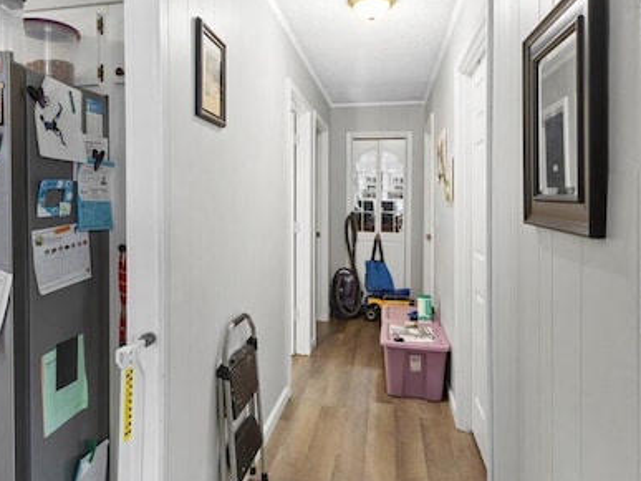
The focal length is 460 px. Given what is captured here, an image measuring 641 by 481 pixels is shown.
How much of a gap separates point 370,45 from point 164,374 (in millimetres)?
2852

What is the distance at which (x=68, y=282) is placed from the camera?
5.66 feet

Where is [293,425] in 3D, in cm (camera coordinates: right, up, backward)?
(-18, -113, -294)

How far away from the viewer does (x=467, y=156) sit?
2.67 meters

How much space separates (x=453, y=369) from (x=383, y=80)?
2.71 metres

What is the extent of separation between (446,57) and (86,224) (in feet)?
9.05

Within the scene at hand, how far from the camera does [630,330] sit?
885mm

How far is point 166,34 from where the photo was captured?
4.40 ft

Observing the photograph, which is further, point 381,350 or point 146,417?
point 381,350

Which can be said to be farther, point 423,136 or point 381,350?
point 423,136

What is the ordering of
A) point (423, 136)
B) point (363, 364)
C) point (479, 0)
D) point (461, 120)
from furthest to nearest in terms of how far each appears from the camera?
point (423, 136) > point (363, 364) > point (461, 120) > point (479, 0)

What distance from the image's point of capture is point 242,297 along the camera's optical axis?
2.26m

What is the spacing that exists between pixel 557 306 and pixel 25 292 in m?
1.62

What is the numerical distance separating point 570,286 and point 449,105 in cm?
225

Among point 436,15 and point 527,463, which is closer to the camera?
point 527,463

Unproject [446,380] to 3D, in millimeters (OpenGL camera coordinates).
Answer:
(889, -993, -3492)

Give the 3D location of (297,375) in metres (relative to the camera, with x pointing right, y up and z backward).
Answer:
(-0.20, -1.06, -3.75)

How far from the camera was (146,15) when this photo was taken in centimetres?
128

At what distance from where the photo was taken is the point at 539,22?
129 cm

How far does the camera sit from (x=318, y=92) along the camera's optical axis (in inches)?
178

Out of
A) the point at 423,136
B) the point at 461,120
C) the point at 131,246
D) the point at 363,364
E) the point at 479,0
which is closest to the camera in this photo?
the point at 131,246

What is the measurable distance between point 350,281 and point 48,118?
4.19 m

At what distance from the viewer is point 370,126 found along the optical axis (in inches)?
219
